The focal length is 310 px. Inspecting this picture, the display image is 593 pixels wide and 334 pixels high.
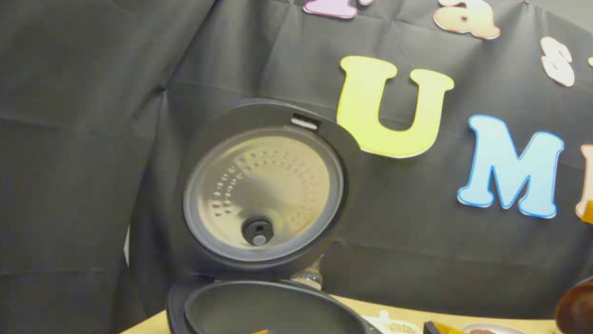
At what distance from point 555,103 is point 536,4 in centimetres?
59.6

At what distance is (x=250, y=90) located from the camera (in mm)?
922

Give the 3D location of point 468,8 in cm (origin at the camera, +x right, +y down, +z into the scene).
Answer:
(61.5, -71.3, 86.8)

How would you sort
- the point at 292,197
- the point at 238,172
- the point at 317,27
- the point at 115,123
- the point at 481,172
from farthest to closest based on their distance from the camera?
the point at 317,27 > the point at 481,172 > the point at 115,123 > the point at 292,197 > the point at 238,172

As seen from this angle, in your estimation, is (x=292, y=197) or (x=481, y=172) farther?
(x=481, y=172)

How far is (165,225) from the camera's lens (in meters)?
0.864

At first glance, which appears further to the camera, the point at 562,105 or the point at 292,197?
the point at 562,105

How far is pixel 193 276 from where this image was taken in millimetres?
381

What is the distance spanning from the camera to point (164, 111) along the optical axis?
2.967 feet

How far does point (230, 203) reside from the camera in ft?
1.293

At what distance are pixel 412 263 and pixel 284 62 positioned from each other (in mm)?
834

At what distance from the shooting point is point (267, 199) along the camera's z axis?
41.5 cm

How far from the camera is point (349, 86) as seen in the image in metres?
0.907

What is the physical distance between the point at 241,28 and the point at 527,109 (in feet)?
3.421

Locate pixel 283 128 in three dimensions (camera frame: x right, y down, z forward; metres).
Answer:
(-0.017, -0.053, 0.359)

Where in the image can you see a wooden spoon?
(591, 301)

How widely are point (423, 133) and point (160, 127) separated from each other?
824mm

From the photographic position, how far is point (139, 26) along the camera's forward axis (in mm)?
723
